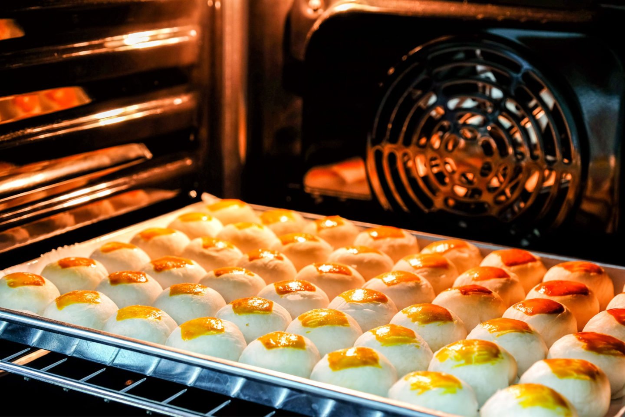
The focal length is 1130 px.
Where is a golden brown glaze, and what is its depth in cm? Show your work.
Location: (539, 306)
Endpoints: (512, 306), (564, 307)
Size in pixels = sqrt((564 - 512)^2 + (307 - 306)^2) = 52 px
Actual size: about 3.4 cm
Depth = focal length * actual size / size in pixels = 1130 * 3.4 / 52 = 73.9 cm
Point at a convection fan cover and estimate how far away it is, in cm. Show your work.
Location: (474, 137)
Endpoints: (380, 103), (580, 174)
Size in pixels = sqrt((580 - 380)^2 + (174 - 103)^2) = 212 px
Actual size: about 16.2 cm
Depth = focal length * actual size / size in pixels = 1130 * 16.2 / 212 = 86.3 cm
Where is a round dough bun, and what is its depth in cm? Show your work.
Location: (477, 365)
Endpoints: (434, 354), (515, 376)
Size in pixels = sqrt((515 - 434)^2 + (376 - 354)^2) = 84 px
Actual size: about 5.1 cm
Depth = focal length * actual size / size in pixels = 1130 * 5.1 / 84 = 68.6 cm
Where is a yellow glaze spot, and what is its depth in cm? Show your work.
Location: (470, 352)
Endpoints: (434, 355), (501, 351)
Size in pixels = sqrt((501 - 434)^2 + (355 - 351)^2) = 67 px
Actual size: about 4.0 cm
Depth = focal length * actual size / size in pixels = 1130 * 4.0 / 67 = 67.5 cm
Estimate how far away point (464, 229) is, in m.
0.902
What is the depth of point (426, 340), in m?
0.729
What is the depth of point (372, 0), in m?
0.884
